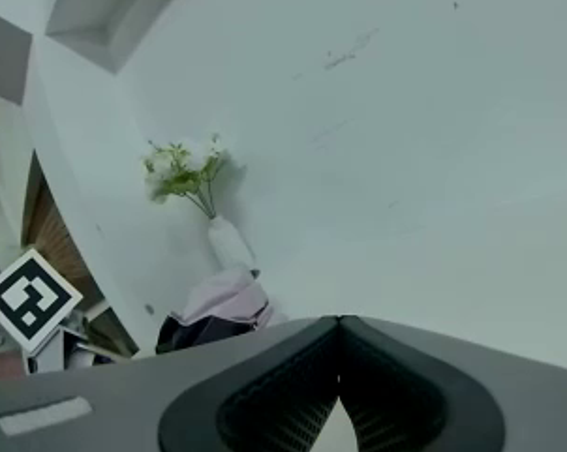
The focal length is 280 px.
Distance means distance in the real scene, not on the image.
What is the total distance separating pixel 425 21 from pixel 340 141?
20.5 cm

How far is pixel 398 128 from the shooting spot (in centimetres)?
34.3

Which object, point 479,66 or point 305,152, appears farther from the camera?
point 305,152

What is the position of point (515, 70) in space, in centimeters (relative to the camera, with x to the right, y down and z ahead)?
(26.5, -17.6, 22.7)

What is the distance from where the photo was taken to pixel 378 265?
373mm

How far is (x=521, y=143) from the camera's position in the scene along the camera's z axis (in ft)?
0.853

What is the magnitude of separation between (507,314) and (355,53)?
0.354 metres

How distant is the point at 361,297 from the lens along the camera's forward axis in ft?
1.085

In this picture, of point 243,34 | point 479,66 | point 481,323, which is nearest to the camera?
point 481,323

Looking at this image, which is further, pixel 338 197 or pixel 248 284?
pixel 338 197

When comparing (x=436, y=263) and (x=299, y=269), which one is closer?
(x=436, y=263)

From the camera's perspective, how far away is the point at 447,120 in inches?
11.88

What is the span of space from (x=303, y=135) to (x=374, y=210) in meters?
0.164

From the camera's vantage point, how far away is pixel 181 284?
740 mm

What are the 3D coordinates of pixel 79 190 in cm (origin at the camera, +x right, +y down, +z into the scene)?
(-47.0, -6.6, 60.2)

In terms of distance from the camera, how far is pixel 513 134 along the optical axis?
261 mm

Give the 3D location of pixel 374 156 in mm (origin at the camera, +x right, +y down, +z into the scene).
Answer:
(129, -99, 382)

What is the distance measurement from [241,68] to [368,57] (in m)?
0.225

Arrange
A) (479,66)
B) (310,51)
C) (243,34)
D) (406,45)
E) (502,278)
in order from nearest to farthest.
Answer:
1. (502,278)
2. (479,66)
3. (406,45)
4. (310,51)
5. (243,34)

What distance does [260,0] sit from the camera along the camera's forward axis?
0.361 meters

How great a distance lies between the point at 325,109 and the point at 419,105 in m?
0.139

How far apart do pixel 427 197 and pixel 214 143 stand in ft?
1.309

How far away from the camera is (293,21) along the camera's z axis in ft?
1.150
